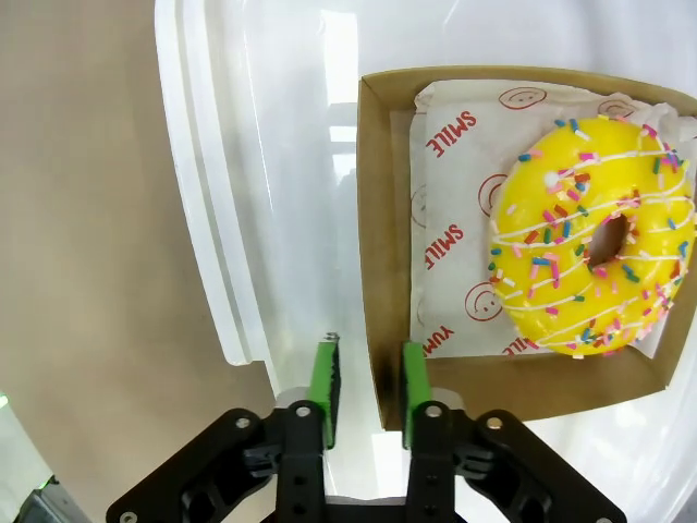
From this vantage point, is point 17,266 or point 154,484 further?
point 17,266

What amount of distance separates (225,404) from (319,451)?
5.05 inches

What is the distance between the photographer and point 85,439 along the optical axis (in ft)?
0.763

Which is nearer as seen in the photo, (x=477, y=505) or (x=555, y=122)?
(x=555, y=122)

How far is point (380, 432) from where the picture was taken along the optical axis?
19.0 cm

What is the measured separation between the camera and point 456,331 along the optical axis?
16.6 cm

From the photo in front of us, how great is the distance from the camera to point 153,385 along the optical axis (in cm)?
20.2

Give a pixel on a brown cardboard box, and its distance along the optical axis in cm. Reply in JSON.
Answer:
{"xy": [375, 218], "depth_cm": 13.2}

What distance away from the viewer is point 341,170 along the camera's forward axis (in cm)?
14.3

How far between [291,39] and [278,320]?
11.2 centimetres

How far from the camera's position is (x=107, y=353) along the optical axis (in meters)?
0.197

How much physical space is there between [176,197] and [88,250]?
0.064 meters

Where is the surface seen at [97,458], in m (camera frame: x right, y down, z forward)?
(-0.197, 0.145, 0.239)

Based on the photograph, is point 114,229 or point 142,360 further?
point 142,360

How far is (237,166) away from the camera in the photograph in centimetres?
13.6

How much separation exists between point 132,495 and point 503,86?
15.9 cm

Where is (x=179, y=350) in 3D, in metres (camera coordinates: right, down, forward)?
(-0.089, 0.041, 0.191)

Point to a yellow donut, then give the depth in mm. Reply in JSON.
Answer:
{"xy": [588, 234], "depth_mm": 115}

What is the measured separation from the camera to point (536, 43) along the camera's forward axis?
11.9cm
